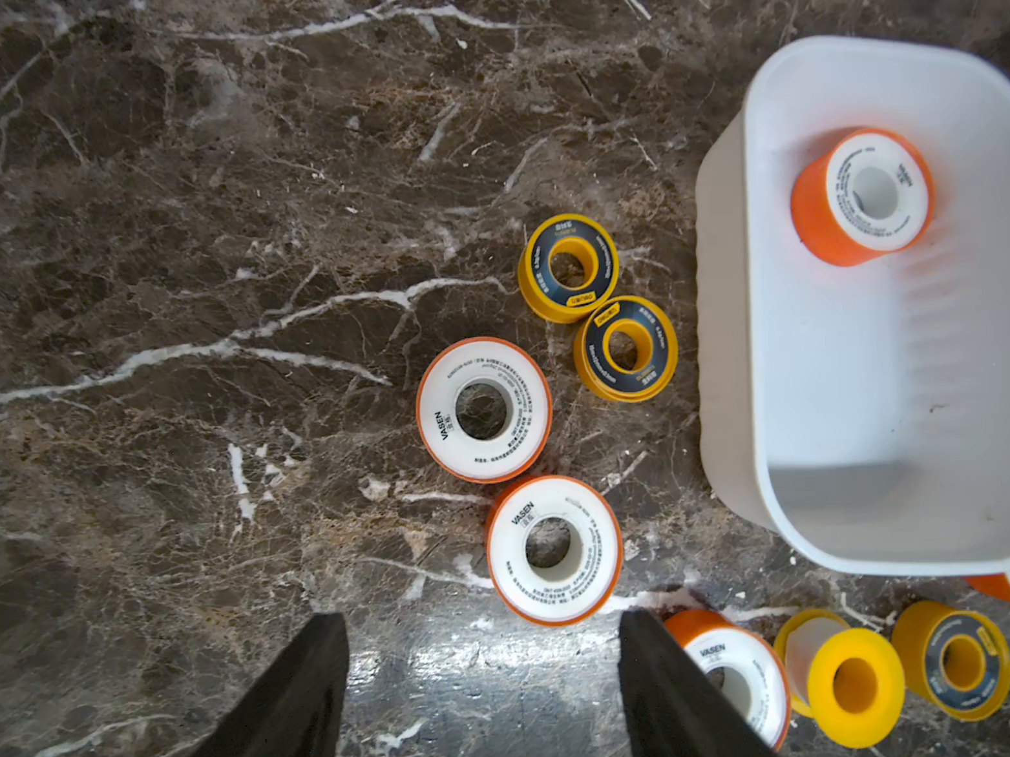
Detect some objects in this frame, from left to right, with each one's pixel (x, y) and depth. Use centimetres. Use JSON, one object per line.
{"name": "orange white tape roll", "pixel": [500, 365], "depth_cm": 23.2}
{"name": "orange white tape roll", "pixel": [568, 591], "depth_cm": 22.6}
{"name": "yellow white tape spool", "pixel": [580, 237], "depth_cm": 24.8}
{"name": "yellow black tape roll", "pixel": [652, 332], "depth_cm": 24.7}
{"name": "orange white tape roll", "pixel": [755, 682], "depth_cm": 23.0}
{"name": "yellow white tape spool", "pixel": [850, 681], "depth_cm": 24.4}
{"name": "orange white tape roll", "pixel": [871, 196], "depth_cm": 26.2}

